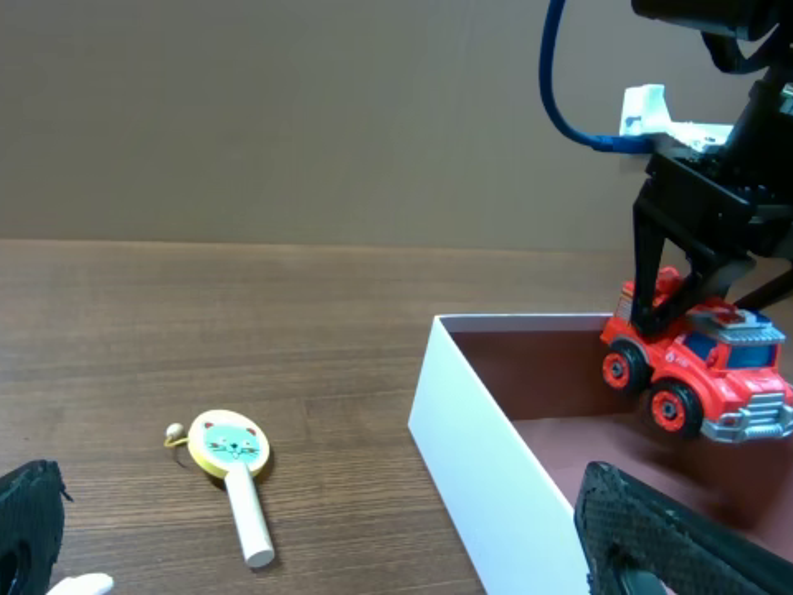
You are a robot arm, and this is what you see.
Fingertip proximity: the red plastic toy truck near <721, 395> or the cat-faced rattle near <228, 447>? The cat-faced rattle is nearer.
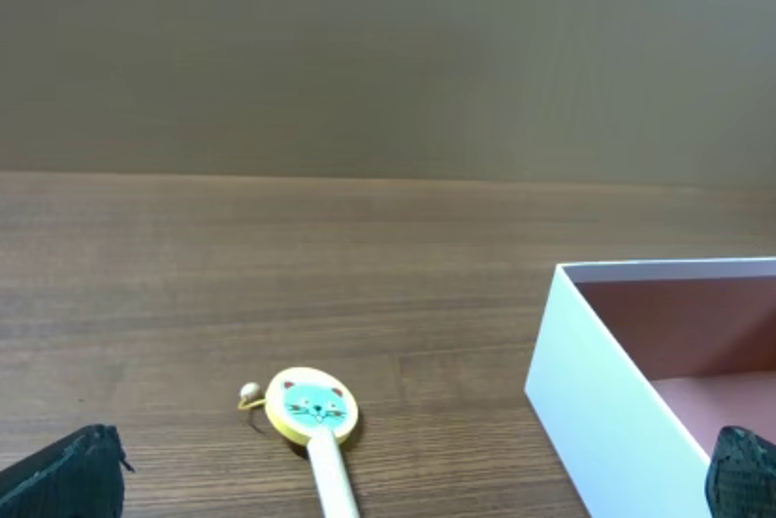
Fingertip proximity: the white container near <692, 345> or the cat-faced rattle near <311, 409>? The cat-faced rattle is nearer.
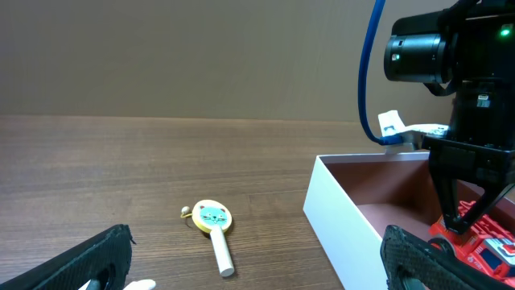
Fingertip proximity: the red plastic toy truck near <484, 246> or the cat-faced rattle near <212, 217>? The cat-faced rattle is nearer.
